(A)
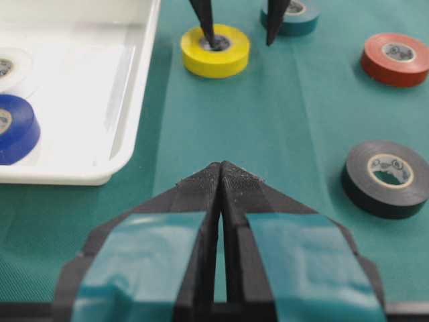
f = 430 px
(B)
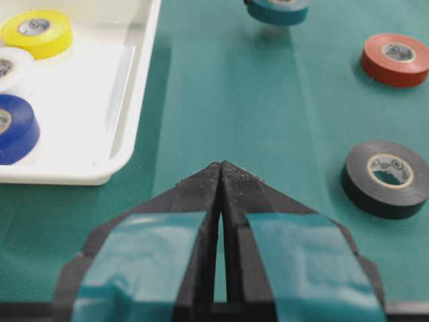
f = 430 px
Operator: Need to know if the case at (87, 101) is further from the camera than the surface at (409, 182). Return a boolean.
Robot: true
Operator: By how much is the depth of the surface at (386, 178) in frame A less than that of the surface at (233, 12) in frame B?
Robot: 21.6 cm
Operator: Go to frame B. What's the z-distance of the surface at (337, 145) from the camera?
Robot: approx. 39.8 cm
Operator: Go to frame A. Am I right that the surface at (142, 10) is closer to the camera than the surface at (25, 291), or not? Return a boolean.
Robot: false
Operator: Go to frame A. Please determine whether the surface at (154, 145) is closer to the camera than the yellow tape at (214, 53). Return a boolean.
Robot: true
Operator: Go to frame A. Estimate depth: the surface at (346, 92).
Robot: approx. 43.4 cm
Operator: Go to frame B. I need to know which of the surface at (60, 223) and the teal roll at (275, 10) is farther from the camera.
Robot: the teal roll at (275, 10)
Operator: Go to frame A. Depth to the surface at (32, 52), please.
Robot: approx. 47.3 cm
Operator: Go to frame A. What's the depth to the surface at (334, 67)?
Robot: approx. 46.1 cm
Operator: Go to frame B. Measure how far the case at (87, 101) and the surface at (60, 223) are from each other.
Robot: approx. 14.7 cm
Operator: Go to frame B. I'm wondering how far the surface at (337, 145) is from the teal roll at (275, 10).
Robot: approx. 18.3 cm
